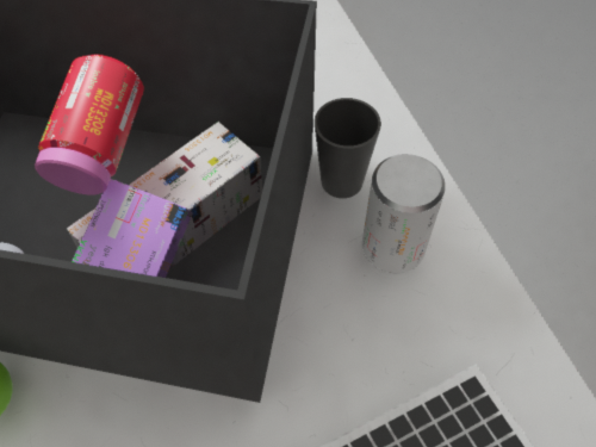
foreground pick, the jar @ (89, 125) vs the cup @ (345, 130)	the jar
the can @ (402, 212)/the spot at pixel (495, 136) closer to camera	the can @ (402, 212)
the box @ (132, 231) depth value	58 cm
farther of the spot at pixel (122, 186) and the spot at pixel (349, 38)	the spot at pixel (349, 38)
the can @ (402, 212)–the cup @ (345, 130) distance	16 cm
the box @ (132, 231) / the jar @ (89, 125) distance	10 cm
